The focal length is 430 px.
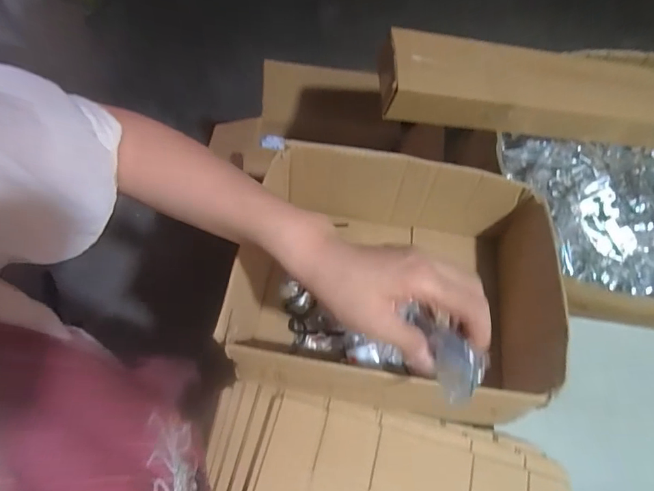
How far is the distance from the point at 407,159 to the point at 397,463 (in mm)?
337

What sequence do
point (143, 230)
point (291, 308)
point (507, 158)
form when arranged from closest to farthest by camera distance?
point (291, 308)
point (507, 158)
point (143, 230)

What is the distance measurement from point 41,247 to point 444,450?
1.392 feet

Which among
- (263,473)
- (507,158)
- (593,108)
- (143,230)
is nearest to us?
(263,473)

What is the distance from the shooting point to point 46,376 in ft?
0.76

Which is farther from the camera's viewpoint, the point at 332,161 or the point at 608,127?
the point at 608,127

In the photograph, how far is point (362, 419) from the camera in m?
0.48

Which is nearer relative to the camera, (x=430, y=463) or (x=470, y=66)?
(x=430, y=463)

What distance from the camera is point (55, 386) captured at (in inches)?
9.20

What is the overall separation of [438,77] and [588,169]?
0.29 meters

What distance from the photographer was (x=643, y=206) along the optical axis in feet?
2.00

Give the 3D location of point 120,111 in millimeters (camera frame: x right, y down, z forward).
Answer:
(-182, -118, 381)

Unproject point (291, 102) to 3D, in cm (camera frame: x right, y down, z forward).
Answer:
(-7.6, -31.0, 94.0)

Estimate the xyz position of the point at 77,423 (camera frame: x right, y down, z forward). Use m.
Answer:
(-0.136, 0.097, 0.237)

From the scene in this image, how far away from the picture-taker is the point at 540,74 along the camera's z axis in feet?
1.95

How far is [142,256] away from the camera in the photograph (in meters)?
1.44

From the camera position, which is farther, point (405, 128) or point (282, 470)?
point (405, 128)

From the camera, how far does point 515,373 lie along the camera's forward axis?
46.6 cm

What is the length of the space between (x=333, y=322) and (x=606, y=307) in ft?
1.19

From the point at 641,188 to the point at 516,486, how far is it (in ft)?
1.47

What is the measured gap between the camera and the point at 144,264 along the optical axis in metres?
1.44

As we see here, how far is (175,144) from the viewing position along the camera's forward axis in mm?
375

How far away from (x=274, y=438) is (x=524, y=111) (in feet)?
1.69
